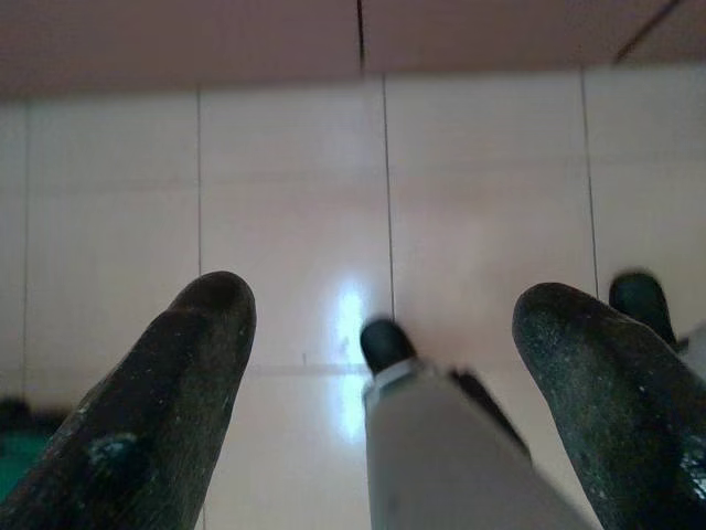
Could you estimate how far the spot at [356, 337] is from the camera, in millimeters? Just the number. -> 646
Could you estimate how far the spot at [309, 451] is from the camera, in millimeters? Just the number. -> 643
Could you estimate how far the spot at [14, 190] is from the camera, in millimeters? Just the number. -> 702
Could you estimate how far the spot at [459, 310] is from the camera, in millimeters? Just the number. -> 641
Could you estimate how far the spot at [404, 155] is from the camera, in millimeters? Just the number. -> 658
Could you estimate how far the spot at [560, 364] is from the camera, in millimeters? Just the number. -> 83
